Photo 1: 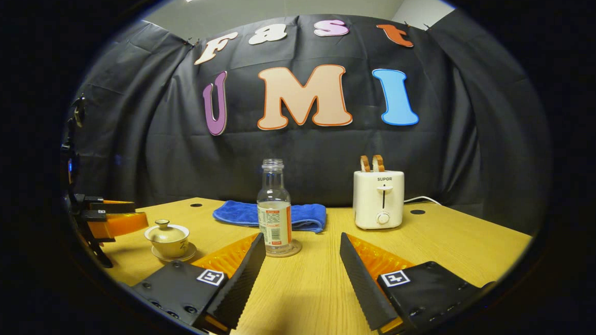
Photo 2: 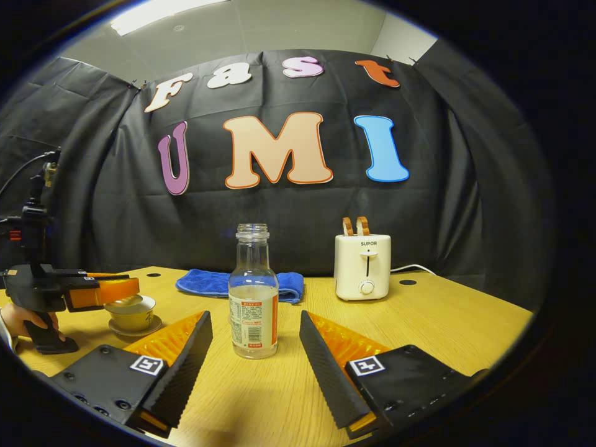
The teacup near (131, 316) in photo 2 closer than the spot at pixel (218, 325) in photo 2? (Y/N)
Y.

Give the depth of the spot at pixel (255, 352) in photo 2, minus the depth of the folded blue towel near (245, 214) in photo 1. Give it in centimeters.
-25.2 centimeters.

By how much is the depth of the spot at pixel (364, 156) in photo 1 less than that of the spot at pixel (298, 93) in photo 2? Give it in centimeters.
21.8 centimeters.

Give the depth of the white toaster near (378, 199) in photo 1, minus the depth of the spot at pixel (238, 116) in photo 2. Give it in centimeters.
-33.1 centimeters.

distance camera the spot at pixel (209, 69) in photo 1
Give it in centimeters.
72.8 centimeters.

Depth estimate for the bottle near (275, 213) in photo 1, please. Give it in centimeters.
26.5 centimeters.

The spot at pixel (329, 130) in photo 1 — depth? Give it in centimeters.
57.7 centimeters.

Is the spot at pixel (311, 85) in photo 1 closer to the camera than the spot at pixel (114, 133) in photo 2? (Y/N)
Y.

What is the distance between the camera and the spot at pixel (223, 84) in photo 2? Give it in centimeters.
71.0 centimeters.

